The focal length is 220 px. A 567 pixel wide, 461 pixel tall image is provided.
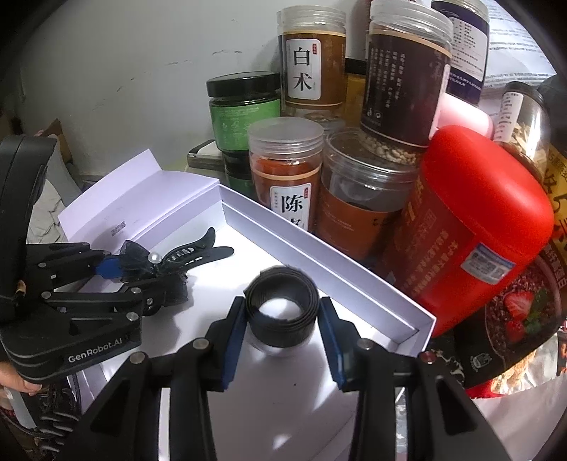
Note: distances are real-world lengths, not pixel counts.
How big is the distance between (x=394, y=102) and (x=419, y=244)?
0.089 meters

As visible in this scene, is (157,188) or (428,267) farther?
(157,188)

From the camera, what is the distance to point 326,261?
6.39 inches

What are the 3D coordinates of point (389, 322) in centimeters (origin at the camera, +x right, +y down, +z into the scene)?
(8.4, 5.9, 14.5)

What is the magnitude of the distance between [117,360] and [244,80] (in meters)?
0.279

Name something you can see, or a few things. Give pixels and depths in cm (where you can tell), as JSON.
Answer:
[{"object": "white open box", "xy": [319, 257], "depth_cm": 16.7}, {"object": "cereal pack", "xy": [514, 319]}, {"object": "black hair clip", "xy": [156, 266], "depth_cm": 14.8}, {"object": "red canister", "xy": [478, 227]}, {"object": "black coiled band", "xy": [280, 312]}]

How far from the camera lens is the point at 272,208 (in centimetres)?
18.0

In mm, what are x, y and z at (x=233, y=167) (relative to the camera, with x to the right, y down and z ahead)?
(-50, -82, 216)

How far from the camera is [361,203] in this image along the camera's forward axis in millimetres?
152

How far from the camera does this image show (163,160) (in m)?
0.441

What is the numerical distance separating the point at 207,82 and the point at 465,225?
0.230 meters

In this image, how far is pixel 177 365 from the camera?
62mm

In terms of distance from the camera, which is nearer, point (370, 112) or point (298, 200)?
point (370, 112)

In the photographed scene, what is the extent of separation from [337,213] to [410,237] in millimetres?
65

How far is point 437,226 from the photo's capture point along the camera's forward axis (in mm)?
93

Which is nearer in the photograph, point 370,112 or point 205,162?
point 370,112

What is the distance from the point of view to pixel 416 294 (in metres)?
0.122

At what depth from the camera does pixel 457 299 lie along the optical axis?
9.7 cm
